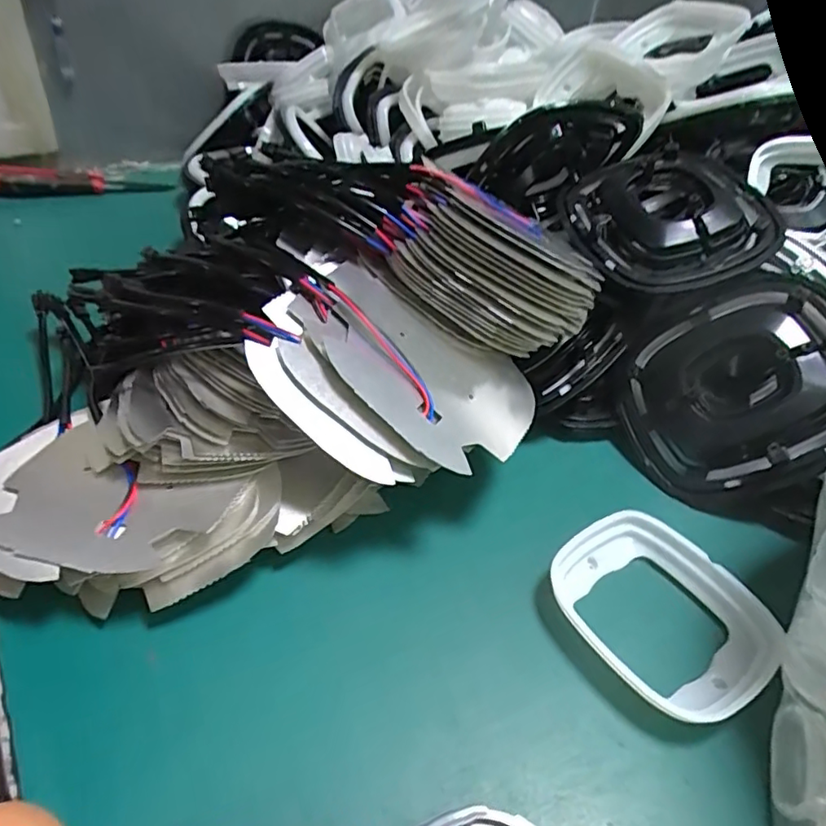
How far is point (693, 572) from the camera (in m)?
0.293
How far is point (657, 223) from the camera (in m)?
0.390
